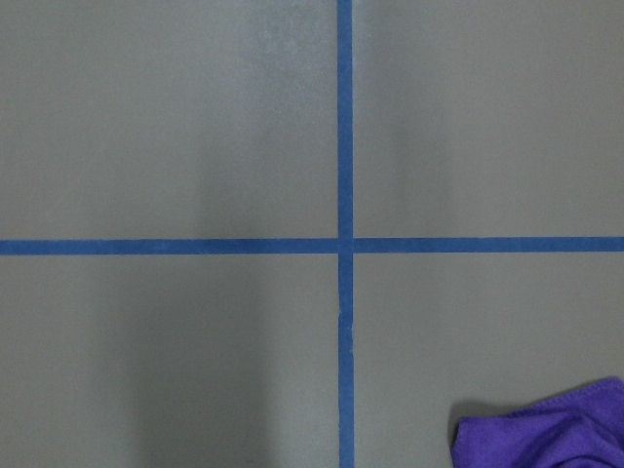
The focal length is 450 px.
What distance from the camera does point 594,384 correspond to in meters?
0.292

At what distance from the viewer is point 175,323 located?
0.964 feet

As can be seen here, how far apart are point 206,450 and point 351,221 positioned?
17.6 centimetres

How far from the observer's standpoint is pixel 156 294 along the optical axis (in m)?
0.294

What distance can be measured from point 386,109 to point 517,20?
4.25 inches

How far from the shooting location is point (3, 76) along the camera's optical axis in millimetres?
299

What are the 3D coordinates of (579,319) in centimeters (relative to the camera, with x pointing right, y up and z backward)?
(17.6, -5.8, -29.8)

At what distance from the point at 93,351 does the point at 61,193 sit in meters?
0.105

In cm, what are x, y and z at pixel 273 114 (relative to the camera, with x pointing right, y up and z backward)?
(-2.6, 7.8, -30.0)

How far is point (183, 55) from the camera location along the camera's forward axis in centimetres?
30.0

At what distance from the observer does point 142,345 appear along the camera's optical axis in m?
0.293

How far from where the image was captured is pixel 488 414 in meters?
0.296

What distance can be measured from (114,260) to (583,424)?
0.316 m

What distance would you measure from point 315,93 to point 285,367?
182 millimetres

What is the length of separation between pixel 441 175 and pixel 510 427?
0.542ft

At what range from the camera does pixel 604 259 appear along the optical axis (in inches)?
11.79

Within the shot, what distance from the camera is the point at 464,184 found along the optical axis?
299mm

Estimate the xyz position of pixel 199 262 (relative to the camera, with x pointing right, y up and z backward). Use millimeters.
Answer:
(-75, -20, -296)
